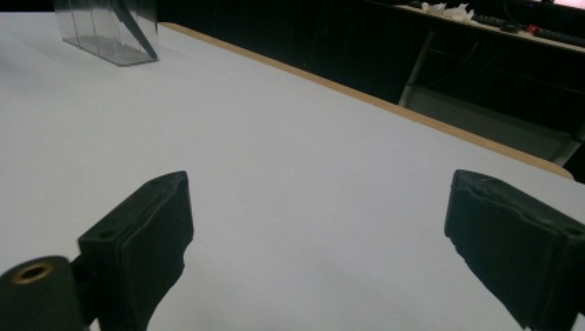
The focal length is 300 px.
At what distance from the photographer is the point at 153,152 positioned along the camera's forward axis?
0.779ft

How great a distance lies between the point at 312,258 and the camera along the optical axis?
0.592 ft

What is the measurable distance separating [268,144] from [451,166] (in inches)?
7.57

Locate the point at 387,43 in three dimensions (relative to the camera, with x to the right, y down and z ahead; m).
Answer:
(0.489, -0.627, 1.537)

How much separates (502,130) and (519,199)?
1.792 m

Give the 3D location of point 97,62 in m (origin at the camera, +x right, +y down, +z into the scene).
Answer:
(-0.238, -0.126, 0.365)

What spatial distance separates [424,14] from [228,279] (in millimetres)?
1140

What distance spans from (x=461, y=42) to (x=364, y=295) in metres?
1.639

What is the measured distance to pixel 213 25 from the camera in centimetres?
149.7

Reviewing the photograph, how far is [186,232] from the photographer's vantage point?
8.7 cm

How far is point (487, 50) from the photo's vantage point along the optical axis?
1.405 metres

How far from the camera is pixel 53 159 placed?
209mm

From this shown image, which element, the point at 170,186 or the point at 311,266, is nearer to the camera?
the point at 170,186

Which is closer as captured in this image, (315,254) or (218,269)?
(218,269)

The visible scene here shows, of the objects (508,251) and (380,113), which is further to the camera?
(380,113)

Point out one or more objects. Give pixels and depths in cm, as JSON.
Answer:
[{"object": "box", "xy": [111, 28], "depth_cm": 34.6}]

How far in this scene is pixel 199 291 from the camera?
150mm

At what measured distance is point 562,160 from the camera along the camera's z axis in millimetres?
1380
